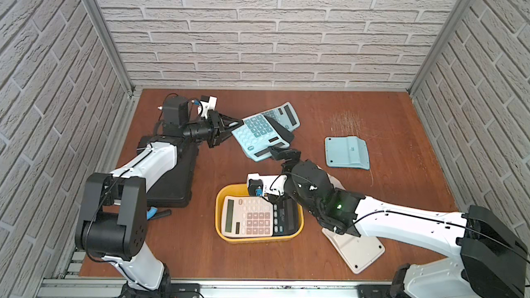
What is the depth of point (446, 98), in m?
1.060
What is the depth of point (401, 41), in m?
1.095
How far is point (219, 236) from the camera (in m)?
0.792
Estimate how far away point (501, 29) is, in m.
0.822
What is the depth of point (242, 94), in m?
1.217
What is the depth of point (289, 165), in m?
0.704
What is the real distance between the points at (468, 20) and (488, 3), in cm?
8.8
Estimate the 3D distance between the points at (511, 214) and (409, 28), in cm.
64.3
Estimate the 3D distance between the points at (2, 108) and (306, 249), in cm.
81.1
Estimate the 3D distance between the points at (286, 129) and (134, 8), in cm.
66.3
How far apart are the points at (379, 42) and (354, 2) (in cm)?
20.4
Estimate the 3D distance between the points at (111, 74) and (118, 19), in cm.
21.7
